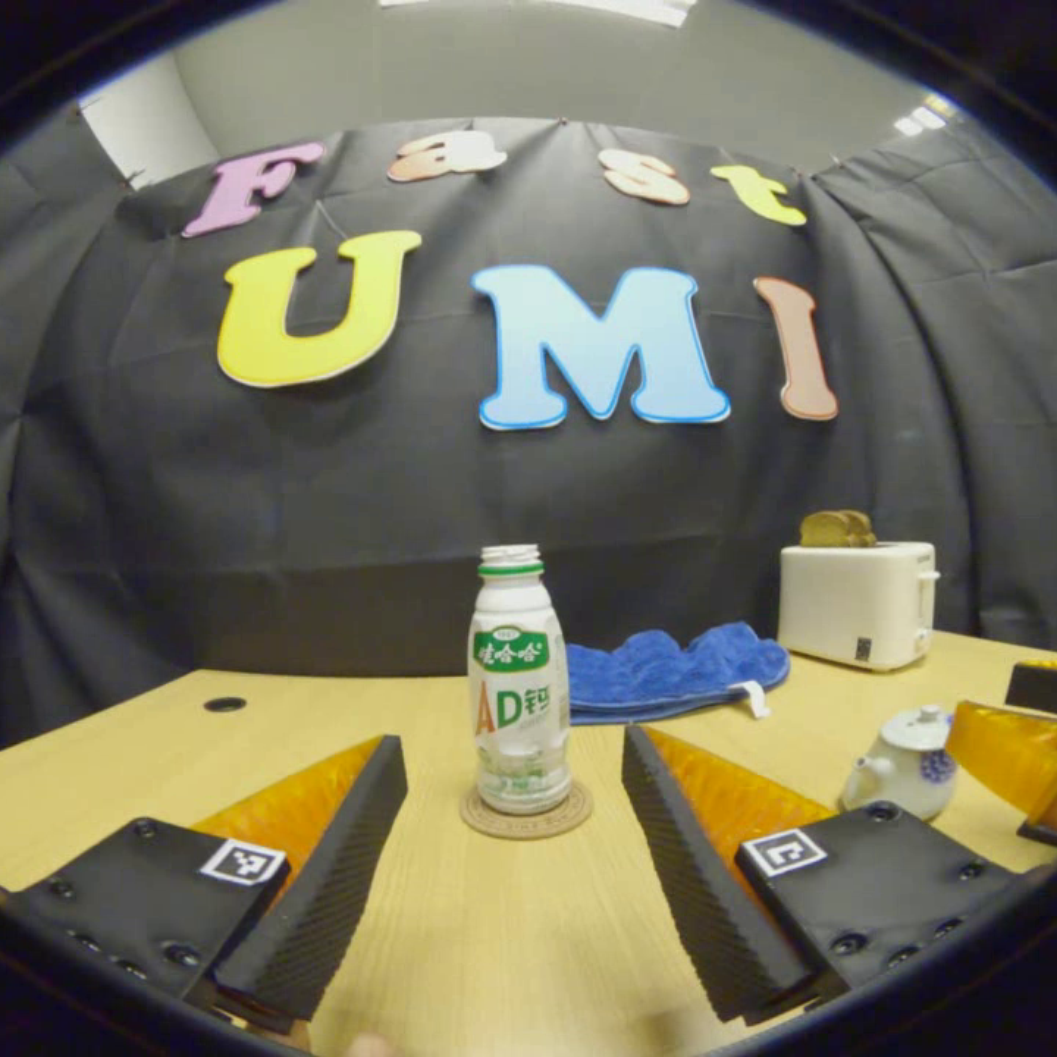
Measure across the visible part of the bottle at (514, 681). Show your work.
Real span ≈ 5.4 cm
Edges: (470, 683), (569, 679)
Span in the image = √((569 - 470)² + (683 - 679)²) = 99 px
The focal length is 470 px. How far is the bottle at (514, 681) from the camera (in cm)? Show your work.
Depth = focal length × real span / span in the image = 470 × 5.4 / 99 = 25.6 cm
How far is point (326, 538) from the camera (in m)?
0.554
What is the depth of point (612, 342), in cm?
57.0
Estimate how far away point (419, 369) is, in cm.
56.0
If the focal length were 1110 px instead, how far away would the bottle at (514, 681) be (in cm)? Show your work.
Depth = focal length × real span / span in the image = 1110 × 5.4 / 99 = 60.5 cm
